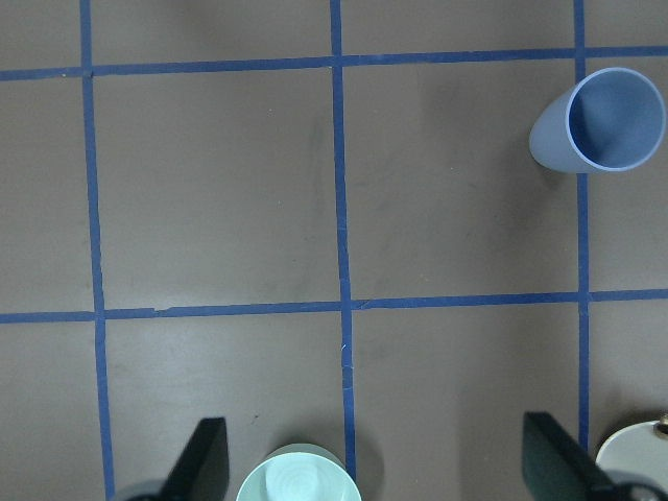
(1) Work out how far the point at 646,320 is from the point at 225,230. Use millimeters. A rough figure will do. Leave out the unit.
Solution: 430
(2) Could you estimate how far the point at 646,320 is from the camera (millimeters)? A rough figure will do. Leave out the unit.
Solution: 485
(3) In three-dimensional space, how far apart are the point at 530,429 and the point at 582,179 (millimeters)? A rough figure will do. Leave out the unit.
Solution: 406
